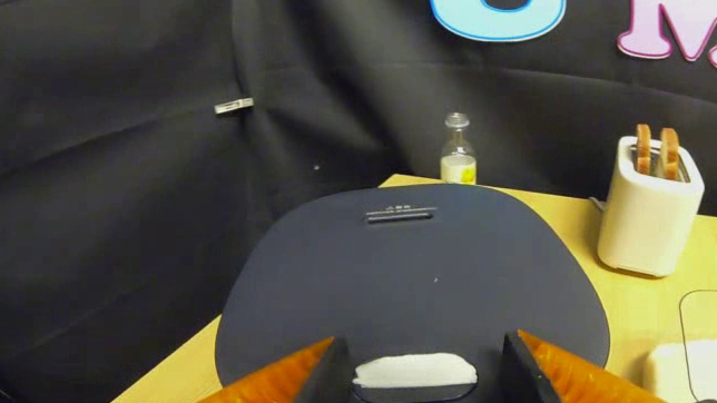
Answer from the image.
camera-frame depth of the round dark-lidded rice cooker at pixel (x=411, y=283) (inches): 7
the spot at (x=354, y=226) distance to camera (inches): 10
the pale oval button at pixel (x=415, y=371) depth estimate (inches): 5
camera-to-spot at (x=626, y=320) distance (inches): 12
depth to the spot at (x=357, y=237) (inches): 9
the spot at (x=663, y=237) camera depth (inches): 13
